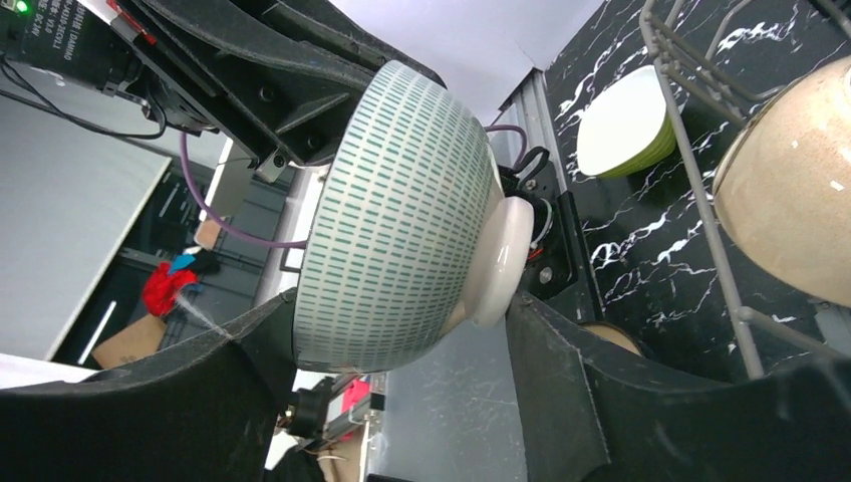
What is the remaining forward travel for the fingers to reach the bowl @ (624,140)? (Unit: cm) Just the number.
25.2
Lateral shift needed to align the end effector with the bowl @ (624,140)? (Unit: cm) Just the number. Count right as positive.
19.8
